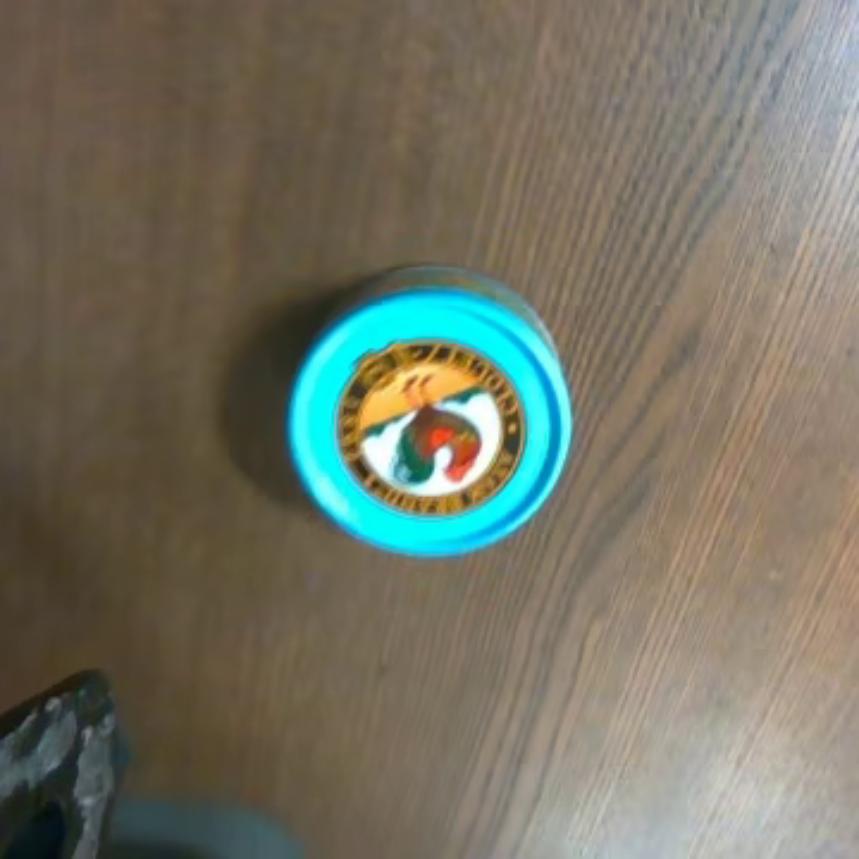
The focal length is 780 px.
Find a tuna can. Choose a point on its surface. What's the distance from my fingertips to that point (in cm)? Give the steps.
Where the fingertips would meet: pixel (526, 711), depth ≈ 9.5 cm
Tuna can: pixel (430, 402), depth ≈ 19.9 cm
Forward = object depth - fingertip depth = 19.9 - 9.5 = 10.4 cm
Right of the fingertips ≈ -2.5 cm
Down from the fingertips ≈ -4.1 cm
Straight-line distance = √(forward² + right² + down²) = √(10.4² + (-2.5)² + (-4.1)²) = 11.5 cm
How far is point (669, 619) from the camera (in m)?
0.267
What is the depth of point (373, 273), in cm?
21.7
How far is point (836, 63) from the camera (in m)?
0.205
